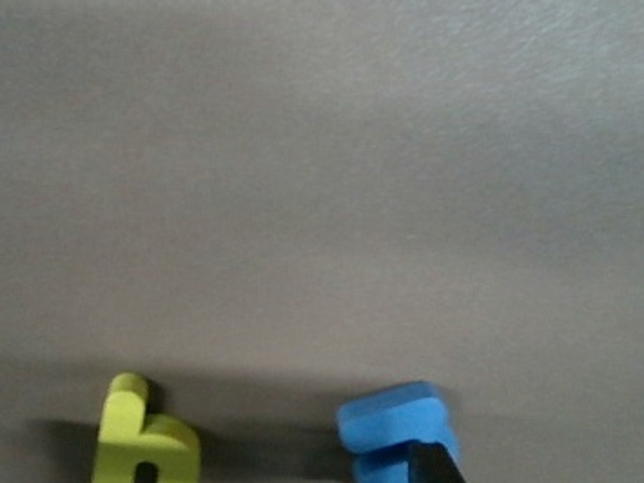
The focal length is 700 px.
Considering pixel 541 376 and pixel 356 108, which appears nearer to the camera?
pixel 356 108

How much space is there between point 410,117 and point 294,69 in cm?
2.6

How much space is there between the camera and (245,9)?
0.14 m

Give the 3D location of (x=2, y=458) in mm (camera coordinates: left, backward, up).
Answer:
(75, -160, -51)

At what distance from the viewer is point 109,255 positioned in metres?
0.15

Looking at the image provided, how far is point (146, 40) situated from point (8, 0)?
1.11 inches

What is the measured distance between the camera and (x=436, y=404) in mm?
161

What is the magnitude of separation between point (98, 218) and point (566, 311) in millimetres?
106

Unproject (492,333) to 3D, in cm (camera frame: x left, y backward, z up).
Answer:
(-3.8, -16.5, -2.0)

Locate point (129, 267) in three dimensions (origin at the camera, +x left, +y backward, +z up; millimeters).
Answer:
(42, -150, -6)

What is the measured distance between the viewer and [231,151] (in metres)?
0.14

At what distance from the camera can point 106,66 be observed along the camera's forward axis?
0.450ft

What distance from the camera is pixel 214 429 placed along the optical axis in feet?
0.54

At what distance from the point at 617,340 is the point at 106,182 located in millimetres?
121

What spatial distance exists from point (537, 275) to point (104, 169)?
0.10m

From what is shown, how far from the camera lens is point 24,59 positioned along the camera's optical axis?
135 millimetres

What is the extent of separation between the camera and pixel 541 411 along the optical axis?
0.17 metres

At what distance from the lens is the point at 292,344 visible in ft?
0.53

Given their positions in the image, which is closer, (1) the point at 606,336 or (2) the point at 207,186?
(2) the point at 207,186

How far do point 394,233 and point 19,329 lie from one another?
86 millimetres

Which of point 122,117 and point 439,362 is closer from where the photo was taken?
point 122,117
